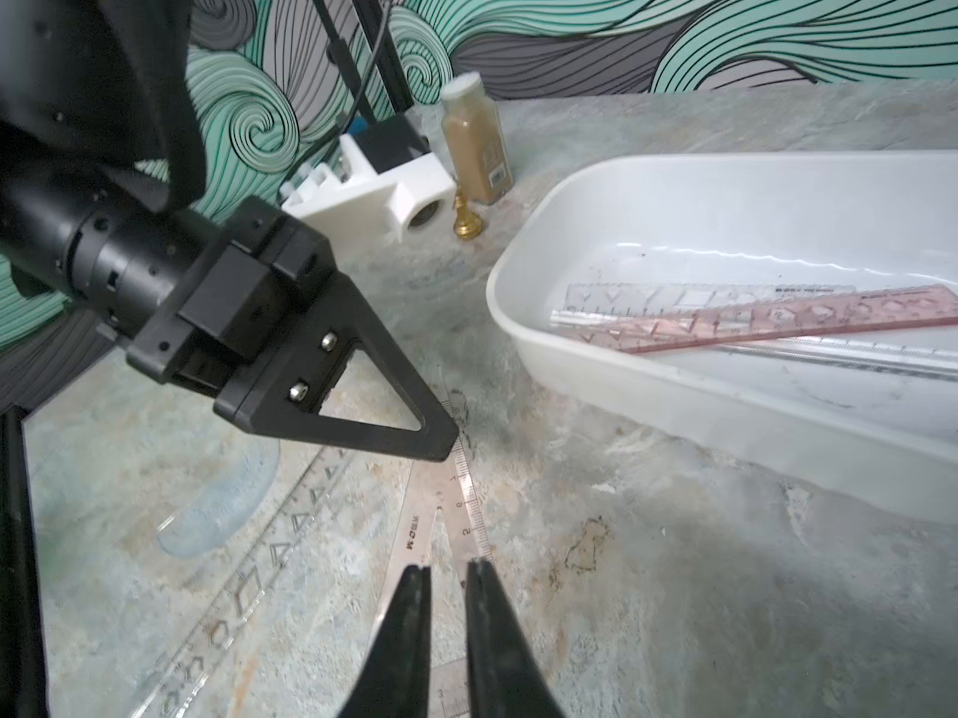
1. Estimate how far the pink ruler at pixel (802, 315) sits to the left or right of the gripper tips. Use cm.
Right by 19.8 centimetres.
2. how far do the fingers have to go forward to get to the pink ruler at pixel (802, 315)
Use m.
0.148 metres.
